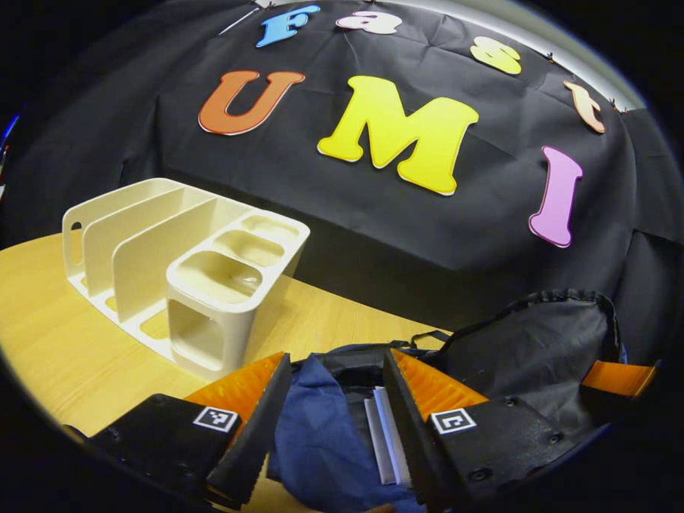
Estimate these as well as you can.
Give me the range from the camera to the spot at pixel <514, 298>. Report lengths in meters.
The camera is 0.488 meters from the spot at pixel <514, 298>.
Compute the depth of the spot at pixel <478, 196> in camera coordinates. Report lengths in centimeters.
Roughly 47.1 centimeters.
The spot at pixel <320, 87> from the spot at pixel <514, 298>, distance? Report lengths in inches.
Somewhere around 31.7 inches.
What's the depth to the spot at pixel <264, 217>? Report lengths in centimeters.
It's 35.1 centimeters away.
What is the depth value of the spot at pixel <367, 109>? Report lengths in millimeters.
475 millimeters or so.
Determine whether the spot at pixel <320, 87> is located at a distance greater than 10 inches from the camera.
Yes.
